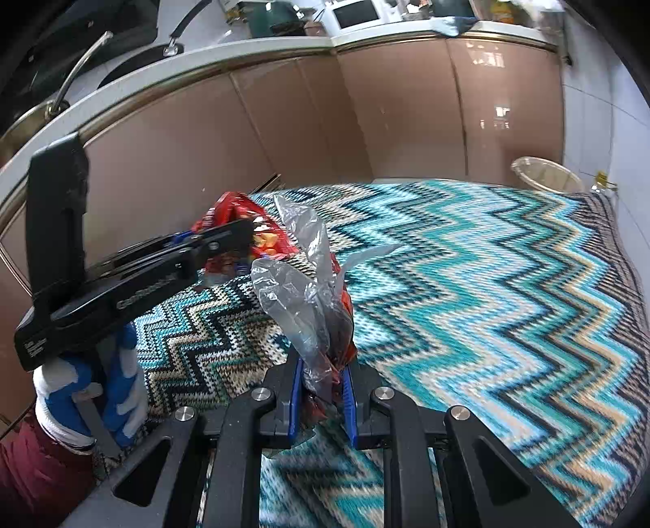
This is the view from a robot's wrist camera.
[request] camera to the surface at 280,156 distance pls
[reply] 23.5 inches.
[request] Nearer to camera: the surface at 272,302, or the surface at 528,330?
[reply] The surface at 272,302.
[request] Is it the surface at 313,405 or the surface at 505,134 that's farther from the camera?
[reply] The surface at 505,134.
